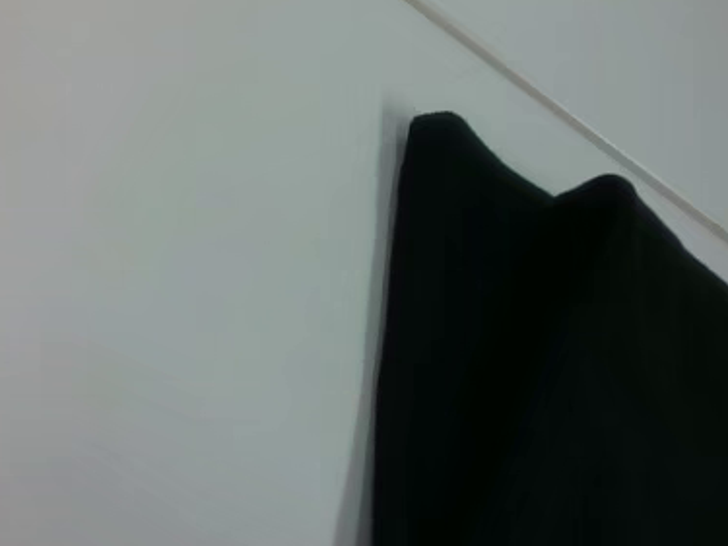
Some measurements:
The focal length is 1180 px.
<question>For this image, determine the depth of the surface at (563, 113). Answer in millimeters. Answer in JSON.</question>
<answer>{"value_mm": 336}</answer>
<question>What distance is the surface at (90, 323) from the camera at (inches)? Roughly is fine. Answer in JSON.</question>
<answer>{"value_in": 8}</answer>
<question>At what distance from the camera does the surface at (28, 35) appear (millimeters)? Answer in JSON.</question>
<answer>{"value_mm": 221}</answer>
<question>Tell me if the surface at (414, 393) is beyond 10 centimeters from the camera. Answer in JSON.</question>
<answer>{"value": true}</answer>
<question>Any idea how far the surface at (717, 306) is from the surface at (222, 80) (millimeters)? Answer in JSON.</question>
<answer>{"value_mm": 136}</answer>
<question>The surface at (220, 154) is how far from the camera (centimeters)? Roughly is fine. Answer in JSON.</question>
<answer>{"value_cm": 24}</answer>
